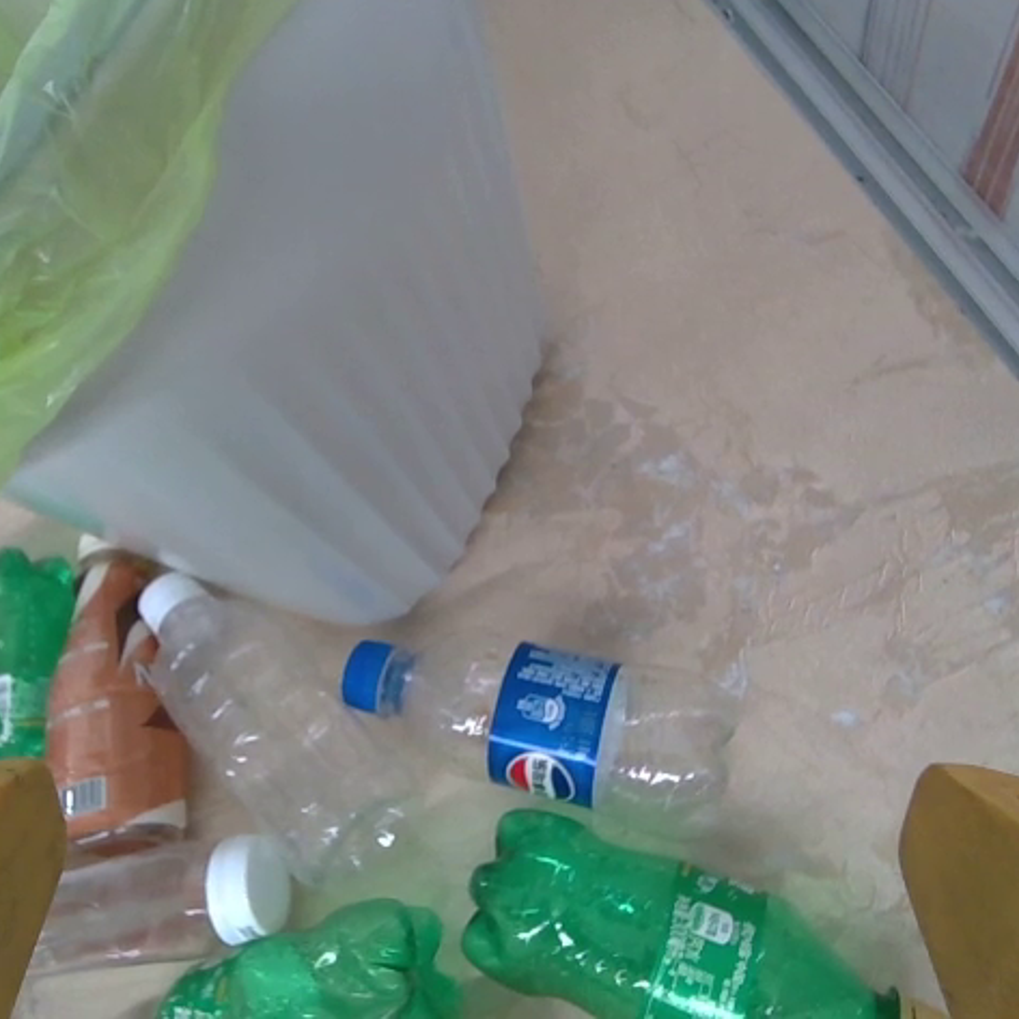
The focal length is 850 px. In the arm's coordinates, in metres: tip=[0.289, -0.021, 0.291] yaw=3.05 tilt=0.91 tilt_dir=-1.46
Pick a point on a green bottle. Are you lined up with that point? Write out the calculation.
Green bottle: at (675, 920)
Spot straight below the gripper: (657, 848)
Offset right in the picture ≈ 0.006 m
Offset up in the picture ≈ -0.023 m
Picture right, in the arm's axes = (cos(yaw), sin(yaw)) = (cos(3.05), sin(3.05)) = (-0.996, 0.091)
Picture up, in the arm's axes = (-sin(yaw), cos(yaw)) = (-0.091, -0.996)
Move = offset right × picture right + offset up × picture up = 0.006 × (-0.996, 0.091) + (-0.023) × (-0.091, -0.996) = (-0.004, 0.023) m
Target = tip + move = (0.289, -0.021) + (-0.004, 0.023) = (0.285, 0.002) m
Length of the move = √((-0.004)² + 0.023²) = 0.023 m
Lined up (within 0.02 m)? 0.023 ≥ 0.02, so no
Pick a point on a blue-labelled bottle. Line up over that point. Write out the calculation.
Blue-labelled bottle: at (546, 718)
Spot straight below the gripper: (657, 848)
Offset right in the picture ≈ -0.035 m
Offset up in the picture ≈ 0.046 m
Picture right, in the arm's axes = (cos(yaw), sin(yaw)) = (cos(3.05), sin(3.05)) = (-0.996, 0.091)
Picture up, in the arm's axes = (-sin(yaw), cos(yaw)) = (-0.091, -0.996)
Move = offset right × picture right + offset up × picture up = -0.035 × (-0.996, 0.091) + 0.046 × (-0.091, -0.996) = (0.031, -0.049) m
Target = tip + move = (0.289, -0.021) + (0.031, -0.049) = (0.320, -0.070) m
Length of the move = √(0.031² + (-0.049)²) = 0.058 m
Lined up to begin with (within 0.02 m)? 0.058 ≥ 0.02, so no
